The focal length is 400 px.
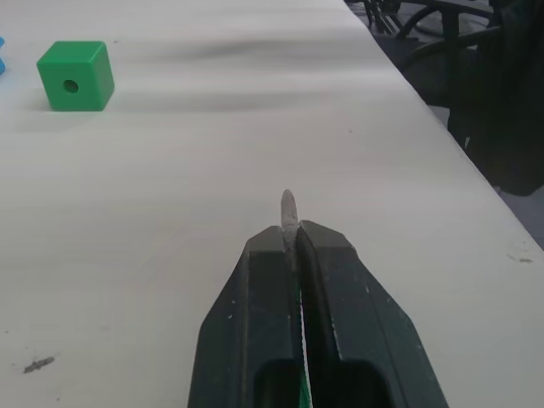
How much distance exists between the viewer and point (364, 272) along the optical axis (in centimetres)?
7.4

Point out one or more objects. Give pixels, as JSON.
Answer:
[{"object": "lace", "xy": [286, 207]}]

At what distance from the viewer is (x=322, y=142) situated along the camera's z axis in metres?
0.202

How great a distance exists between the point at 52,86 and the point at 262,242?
18.0cm

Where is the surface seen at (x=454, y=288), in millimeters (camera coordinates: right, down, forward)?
(61, 28, 136)

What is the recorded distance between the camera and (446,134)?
0.702 feet

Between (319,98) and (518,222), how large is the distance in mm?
126

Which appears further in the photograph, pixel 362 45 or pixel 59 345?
pixel 362 45

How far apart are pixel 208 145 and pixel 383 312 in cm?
14.5

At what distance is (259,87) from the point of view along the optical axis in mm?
248

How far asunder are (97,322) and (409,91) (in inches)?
8.72

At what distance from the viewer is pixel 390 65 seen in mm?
286

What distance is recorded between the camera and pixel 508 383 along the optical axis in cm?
11.1

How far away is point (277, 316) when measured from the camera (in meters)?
0.064

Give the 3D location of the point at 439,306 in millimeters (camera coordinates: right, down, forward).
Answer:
(54, 33, 130)

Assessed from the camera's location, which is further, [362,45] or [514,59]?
[514,59]

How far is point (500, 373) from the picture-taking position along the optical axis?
113 mm

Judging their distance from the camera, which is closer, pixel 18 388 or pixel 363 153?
pixel 18 388
